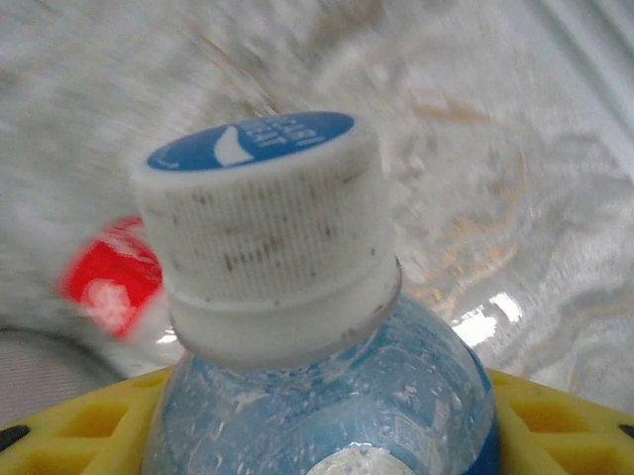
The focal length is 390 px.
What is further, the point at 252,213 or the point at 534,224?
the point at 534,224

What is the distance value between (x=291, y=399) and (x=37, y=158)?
0.29m

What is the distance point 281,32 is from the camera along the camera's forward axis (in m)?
0.23

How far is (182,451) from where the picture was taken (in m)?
0.06

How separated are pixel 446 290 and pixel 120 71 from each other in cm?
24.8

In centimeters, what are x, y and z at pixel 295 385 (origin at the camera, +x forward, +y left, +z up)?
(6.1, 0.4, -2.3)

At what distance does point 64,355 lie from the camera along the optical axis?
0.28m

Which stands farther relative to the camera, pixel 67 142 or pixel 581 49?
pixel 67 142

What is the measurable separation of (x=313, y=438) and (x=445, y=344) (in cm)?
3.0

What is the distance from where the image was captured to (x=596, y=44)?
8.25 inches

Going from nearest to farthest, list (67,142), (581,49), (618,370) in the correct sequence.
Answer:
(581,49) < (618,370) < (67,142)

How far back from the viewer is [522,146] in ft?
0.73

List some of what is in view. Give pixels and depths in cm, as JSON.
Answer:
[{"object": "white cap", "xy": [263, 213], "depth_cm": 5.3}]

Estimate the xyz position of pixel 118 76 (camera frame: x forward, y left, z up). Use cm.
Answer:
(24.5, 12.8, 10.3)

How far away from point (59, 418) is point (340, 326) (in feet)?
0.17

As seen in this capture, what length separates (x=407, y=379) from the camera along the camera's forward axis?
6.3cm

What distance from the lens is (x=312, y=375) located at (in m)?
0.06

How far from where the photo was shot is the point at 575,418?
6.8 centimetres
